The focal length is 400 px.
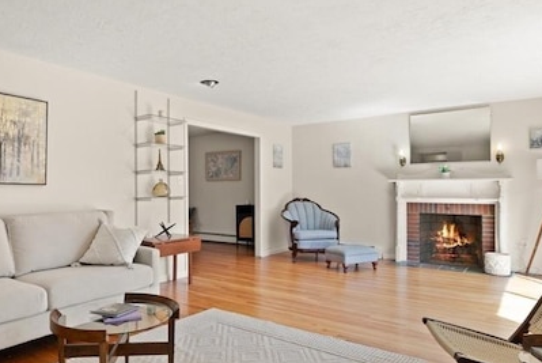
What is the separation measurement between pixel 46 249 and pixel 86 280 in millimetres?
552

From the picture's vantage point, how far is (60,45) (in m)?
3.15

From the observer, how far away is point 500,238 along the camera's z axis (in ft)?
19.6

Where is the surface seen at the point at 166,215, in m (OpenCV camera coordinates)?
(-1.33, 0.43, 4.90)

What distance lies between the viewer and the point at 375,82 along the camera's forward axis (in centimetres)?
477

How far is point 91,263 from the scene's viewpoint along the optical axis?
3266mm

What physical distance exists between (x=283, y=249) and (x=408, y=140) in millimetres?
2766

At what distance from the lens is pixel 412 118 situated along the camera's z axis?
21.8 ft

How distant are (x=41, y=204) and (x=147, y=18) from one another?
6.57 feet

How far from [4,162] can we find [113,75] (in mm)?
1451

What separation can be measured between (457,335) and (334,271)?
3.46 meters

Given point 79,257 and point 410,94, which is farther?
point 410,94

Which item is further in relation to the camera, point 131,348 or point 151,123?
point 151,123

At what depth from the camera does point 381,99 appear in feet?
18.7

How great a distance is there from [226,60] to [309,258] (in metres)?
3.87

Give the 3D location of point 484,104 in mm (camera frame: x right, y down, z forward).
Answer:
(2917, -1078, 6174)

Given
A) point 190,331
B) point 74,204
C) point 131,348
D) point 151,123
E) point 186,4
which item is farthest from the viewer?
point 151,123

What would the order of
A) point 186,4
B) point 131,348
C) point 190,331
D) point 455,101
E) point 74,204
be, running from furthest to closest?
point 455,101 → point 74,204 → point 190,331 → point 186,4 → point 131,348

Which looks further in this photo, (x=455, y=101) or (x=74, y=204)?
(x=455, y=101)

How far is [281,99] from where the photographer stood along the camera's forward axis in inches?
216

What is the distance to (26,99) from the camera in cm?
334

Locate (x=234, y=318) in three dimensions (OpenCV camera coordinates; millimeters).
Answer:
(-330, 1175, 3408)

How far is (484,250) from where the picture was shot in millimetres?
6152
